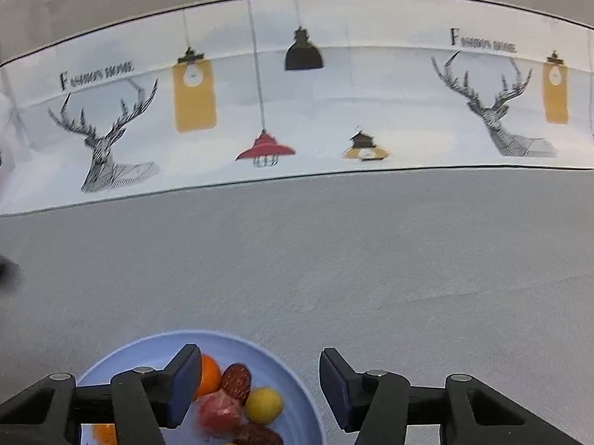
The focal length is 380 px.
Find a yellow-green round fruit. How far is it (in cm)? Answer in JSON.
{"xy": [265, 403], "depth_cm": 24.3}
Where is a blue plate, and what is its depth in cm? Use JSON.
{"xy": [299, 423], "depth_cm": 23.9}
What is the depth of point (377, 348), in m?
0.28
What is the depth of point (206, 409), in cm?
23.7
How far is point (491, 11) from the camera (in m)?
0.41
